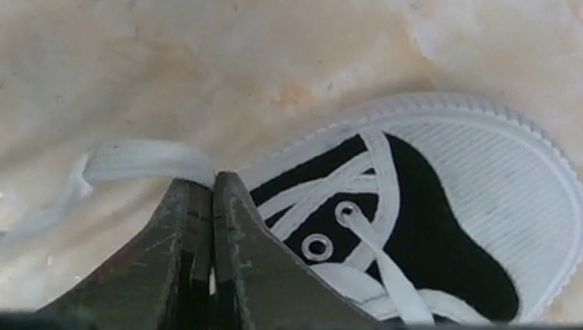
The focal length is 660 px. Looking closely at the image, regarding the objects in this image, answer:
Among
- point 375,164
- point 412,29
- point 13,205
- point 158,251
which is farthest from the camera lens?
point 412,29

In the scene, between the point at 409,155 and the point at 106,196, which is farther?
the point at 106,196

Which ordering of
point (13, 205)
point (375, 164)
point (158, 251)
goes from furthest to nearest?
point (13, 205)
point (375, 164)
point (158, 251)

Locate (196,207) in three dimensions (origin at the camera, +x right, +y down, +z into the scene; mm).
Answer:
(-17, 7, 120)

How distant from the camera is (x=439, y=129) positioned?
0.734 ft

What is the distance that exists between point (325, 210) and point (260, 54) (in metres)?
0.077

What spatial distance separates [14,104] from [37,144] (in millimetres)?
18

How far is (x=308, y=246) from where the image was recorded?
0.203 meters

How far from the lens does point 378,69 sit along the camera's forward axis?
0.263 m

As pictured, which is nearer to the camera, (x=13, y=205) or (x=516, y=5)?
(x=13, y=205)

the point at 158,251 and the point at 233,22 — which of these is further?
the point at 233,22

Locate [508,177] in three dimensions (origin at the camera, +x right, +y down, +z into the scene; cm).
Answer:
(7.0, 0.3, 22.4)

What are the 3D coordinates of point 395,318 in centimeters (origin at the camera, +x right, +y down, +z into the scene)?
(3.0, 4.5, 20.5)

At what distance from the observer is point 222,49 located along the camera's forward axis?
0.255 m

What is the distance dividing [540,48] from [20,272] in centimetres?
22.0

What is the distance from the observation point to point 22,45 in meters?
0.244

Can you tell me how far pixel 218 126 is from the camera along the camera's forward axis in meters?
0.253

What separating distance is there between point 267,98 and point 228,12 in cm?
3.7

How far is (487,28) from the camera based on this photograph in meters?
0.270

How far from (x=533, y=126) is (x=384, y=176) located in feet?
0.236

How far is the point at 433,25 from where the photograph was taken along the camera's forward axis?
267mm

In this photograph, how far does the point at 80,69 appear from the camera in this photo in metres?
0.247

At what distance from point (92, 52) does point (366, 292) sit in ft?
0.444
